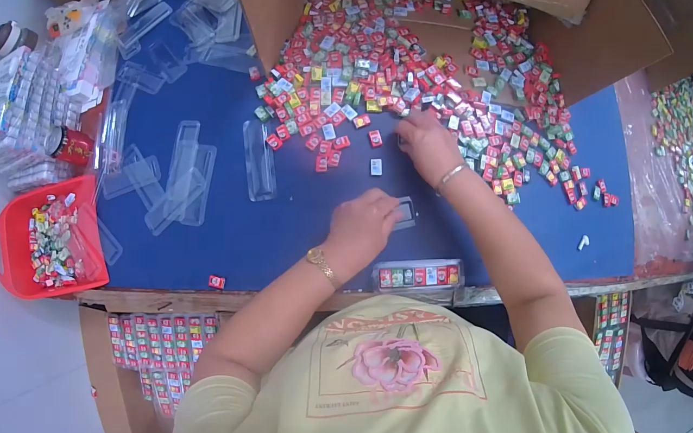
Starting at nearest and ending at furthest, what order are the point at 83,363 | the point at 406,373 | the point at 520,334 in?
1. the point at 406,373
2. the point at 520,334
3. the point at 83,363

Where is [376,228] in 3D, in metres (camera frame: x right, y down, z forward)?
(0.037, 0.015, 0.424)

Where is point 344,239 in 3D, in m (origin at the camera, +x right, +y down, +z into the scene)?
(-0.003, 0.029, 0.416)

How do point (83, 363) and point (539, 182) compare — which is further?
point (83, 363)

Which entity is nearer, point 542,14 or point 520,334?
point 520,334

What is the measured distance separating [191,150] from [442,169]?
405mm

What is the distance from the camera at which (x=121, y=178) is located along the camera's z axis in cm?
52.3

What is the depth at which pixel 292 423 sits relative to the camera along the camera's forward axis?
215 millimetres

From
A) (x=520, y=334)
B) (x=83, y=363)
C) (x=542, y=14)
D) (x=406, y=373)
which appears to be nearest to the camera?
(x=406, y=373)

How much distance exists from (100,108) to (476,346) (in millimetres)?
777

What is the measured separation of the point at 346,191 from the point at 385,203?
9.4 centimetres

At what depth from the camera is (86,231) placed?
20.27 inches

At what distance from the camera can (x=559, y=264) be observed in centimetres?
53.0

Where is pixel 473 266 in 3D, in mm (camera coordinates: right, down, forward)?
(211, 79, 526)

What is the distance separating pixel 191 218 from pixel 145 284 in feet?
0.513

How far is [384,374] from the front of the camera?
259 mm

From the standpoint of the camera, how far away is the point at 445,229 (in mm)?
546

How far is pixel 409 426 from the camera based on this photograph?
19.9 cm

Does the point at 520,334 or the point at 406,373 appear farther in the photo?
the point at 520,334

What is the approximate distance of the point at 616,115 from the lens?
53.9cm

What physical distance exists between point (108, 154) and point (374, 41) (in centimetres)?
53.5

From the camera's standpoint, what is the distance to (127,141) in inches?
20.95

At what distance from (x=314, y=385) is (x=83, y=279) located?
0.559 m
